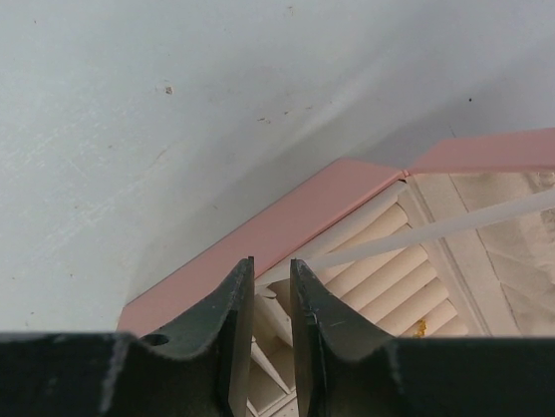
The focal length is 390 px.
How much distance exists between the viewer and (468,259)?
20.5 cm

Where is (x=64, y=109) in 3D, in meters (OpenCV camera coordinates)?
(-0.118, -0.055, 0.215)

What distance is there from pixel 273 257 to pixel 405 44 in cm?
16.9

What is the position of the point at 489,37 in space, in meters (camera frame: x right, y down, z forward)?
(0.144, -0.116, 0.266)

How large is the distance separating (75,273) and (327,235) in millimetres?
157

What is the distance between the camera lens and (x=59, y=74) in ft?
0.693

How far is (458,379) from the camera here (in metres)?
0.031

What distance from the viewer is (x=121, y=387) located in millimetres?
32

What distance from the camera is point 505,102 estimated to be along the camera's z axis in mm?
279

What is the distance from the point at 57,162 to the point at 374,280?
18.8cm

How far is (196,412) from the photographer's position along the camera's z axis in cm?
5.6

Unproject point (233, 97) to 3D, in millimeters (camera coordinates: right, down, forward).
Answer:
(-26, -66, 235)

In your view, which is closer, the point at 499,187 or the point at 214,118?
the point at 499,187

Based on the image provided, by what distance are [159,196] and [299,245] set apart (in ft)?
0.333

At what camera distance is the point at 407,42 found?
9.97 inches

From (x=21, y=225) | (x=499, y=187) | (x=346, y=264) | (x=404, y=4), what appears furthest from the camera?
(x=404, y=4)

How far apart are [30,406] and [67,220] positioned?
22.2 centimetres

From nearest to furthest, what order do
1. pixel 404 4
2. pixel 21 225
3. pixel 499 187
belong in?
pixel 499 187 < pixel 21 225 < pixel 404 4

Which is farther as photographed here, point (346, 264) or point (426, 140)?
point (426, 140)

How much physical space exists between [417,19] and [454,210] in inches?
5.26

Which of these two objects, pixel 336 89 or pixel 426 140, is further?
pixel 426 140

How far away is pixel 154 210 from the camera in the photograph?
236 millimetres

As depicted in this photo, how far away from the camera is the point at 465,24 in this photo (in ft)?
0.854
